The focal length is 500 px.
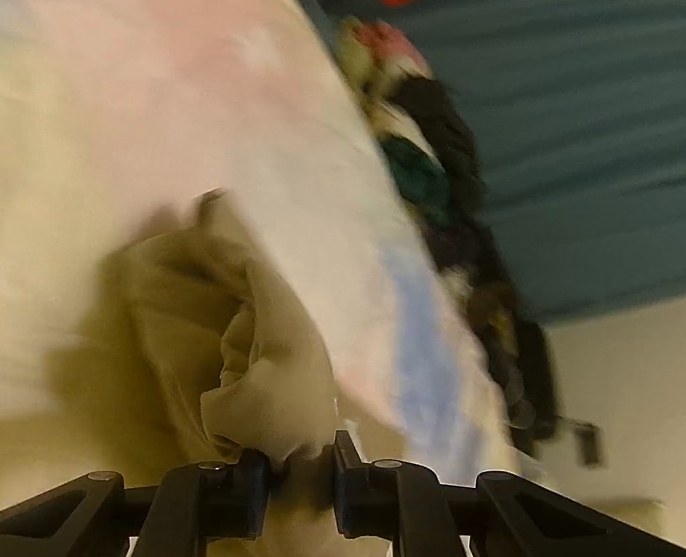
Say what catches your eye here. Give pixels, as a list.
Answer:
- tan garment (229, 319)

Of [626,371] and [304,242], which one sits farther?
[626,371]

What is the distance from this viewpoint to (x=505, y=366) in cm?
138.6

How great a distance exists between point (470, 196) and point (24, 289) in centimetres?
129.8

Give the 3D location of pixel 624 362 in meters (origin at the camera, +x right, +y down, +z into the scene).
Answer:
(1.160, 0.315, 1.799)

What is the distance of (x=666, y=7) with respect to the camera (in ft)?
3.965

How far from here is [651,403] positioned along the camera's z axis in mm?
1610

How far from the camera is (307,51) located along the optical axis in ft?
1.753

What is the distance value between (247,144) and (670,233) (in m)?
1.943

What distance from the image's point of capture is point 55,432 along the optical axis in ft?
0.561

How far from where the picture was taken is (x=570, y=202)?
5.721 ft

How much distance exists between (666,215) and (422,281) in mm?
1572

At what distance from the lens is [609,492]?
1.455 m

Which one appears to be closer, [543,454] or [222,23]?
[222,23]

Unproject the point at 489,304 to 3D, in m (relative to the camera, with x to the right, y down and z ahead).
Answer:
(0.482, 0.079, 1.597)

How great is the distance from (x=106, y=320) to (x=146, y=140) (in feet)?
0.388

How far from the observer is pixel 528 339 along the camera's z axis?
6.568ft

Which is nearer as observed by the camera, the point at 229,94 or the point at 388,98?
the point at 229,94
